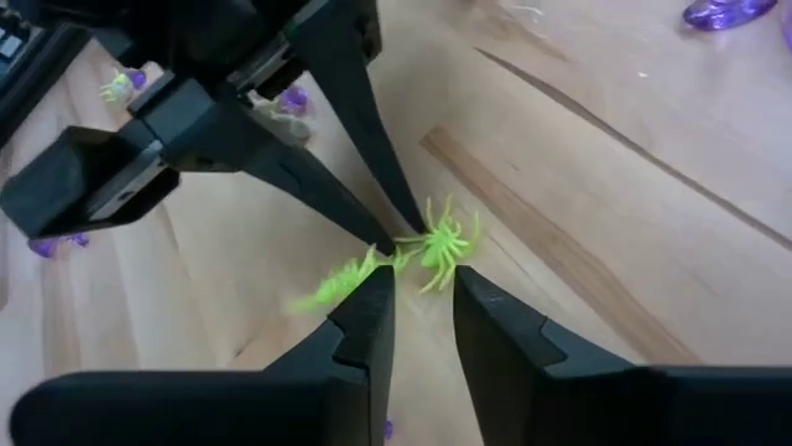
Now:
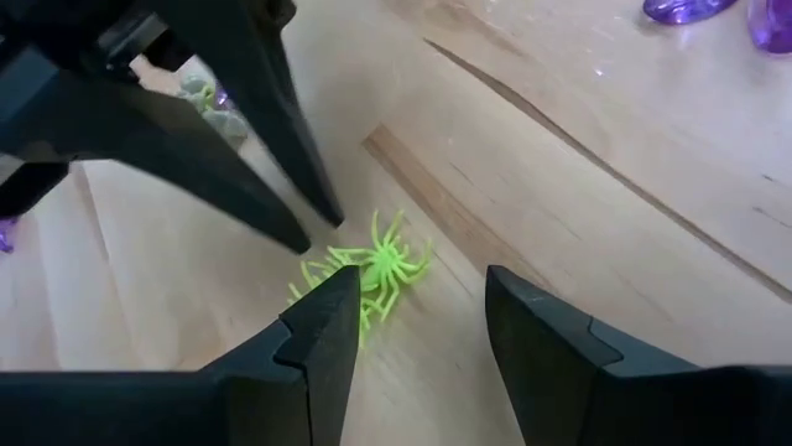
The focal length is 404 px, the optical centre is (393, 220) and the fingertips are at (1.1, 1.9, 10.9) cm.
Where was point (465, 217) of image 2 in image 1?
[518, 204]
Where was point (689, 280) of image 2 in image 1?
[732, 255]
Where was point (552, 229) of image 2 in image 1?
[601, 215]
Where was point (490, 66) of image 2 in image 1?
[539, 71]
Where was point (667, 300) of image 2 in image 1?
[711, 274]
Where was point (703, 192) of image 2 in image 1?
[743, 178]
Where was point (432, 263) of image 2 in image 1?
[485, 242]
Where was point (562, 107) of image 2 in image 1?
[608, 106]
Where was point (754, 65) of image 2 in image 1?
[789, 65]
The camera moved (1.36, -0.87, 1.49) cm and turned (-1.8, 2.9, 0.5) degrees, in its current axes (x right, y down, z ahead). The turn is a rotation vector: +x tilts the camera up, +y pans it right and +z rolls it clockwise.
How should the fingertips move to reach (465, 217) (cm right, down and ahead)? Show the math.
In image 1: (518, 204)
Lens distortion: small
Corrected for the turn = (518, 204) rotated by (1.8, -2.9, -0.5) degrees = (496, 191)
Parallax in x = 496 - 465 = 31 px
Pixels from centre = 496 - 393 = 103 px
Depth = (focal length × move right - pixels from centre × move ahead) / parallax = (404 × 1.36 - 103 × 1.49) / 31 = (549.44 - 153.47) / 31 = 395.97 / 31 = 12.8 cm
Right of the camera = (x - centre x) × depth / focal length = (465 - 393) × 12.8 / 404 = 2.3 cm
Down from the camera = (y - centre y) × depth / focal length = (217 - 220) × 12.8 / 404 = -0.1 cm
From the fingertips = (right, down, depth) - fingertips = (2.3, -0.1, 12.8) - (1.1, 1.9, 10.9) = (1.2, -2.0, 1.9) cm
Between the fingers? no
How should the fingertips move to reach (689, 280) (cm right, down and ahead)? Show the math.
In image 1: (732, 255)
Lens distortion: small
Corrected for the turn = (732, 255) rotated by (1.8, -2.9, -0.5) degrees = (698, 238)
Parallax in y = 238 - 280 = -42 px
Pixels from centre = 238 - 220 = 18 px
Depth = (focal length × move down - pixels from centre × move ahead) / parallax = (404 × (-0.87) - 18 × 1.49) / (-42) = (-351.48 - 26.82) / (-42) = -378.3 / (-42) = 9.0 cm
Right of the camera = (x - centre x) × depth / focal length = (689 - 393) × 9.0 / 404 = 6.6 cm
Down from the camera = (y - centre y) × depth / focal length = (280 - 220) × 9.0 / 404 = 1.3 cm
From the fingertips = (right, down, depth) - fingertips = (6.6, 1.3, 9.0) - (1.1, 1.9, 10.9) = (5.5, -0.6, -1.9) cm
Between the fingers? no
